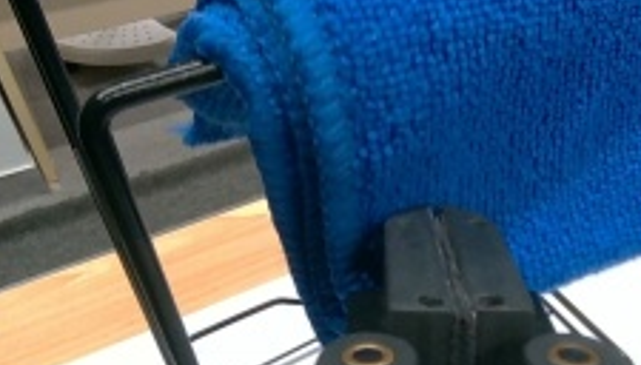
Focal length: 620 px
**What's the distance to the cloth at pixel (605, 81) from the camera position?**
0.126 m.

**Need depth of the spot at pixel (1, 223) from the camera.**
1.364 m.

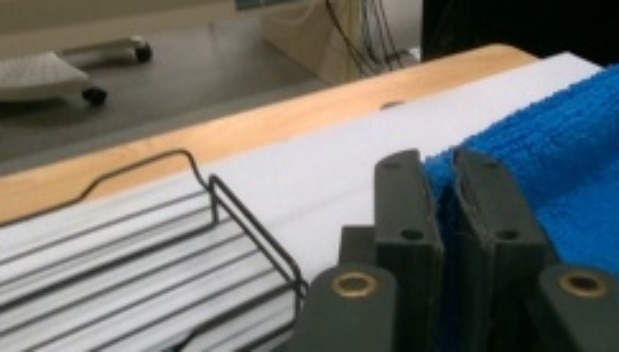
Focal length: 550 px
**What's the distance to the spot at pixel (334, 57) from the camera position?**
1.871 m.

**Need depth of the spot at pixel (92, 281) from the camera.**
0.361 m.

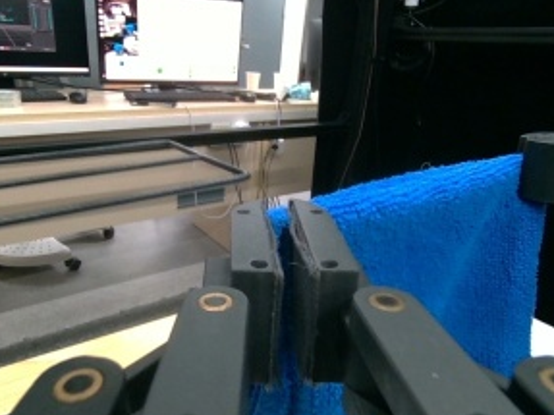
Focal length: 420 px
**What's the distance to the cloth at pixel (443, 242) from the camera position?**
0.164 m.

**Need depth of the spot at pixel (228, 68) from the camera.**
1.880 m.

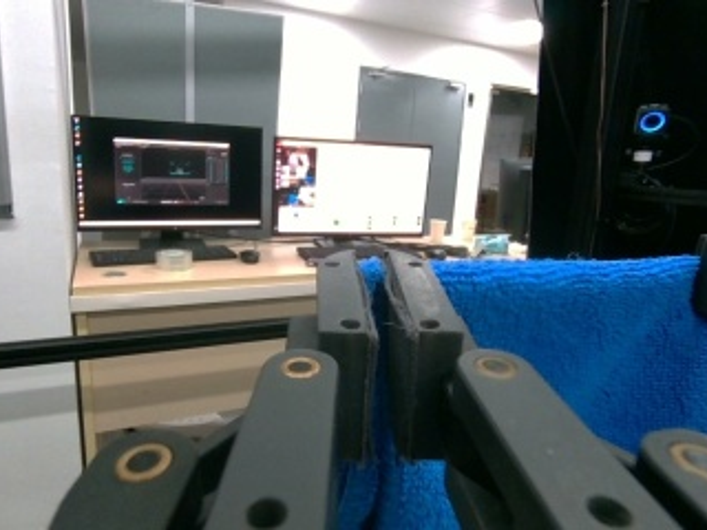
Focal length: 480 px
**What's the distance to the spot at pixel (586, 292) from the camera position?**
0.156 m.

**Need depth of the towel at pixel (571, 341) from the camera.**
0.157 m.

